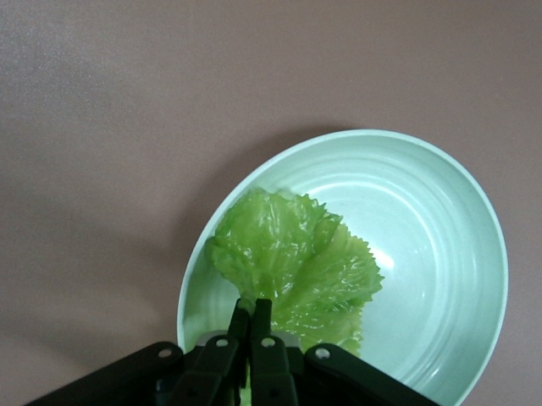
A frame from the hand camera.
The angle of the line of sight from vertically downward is 15°.
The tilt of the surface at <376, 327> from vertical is 88°.
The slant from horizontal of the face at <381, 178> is 26°.
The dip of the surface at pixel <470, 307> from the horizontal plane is 37°.
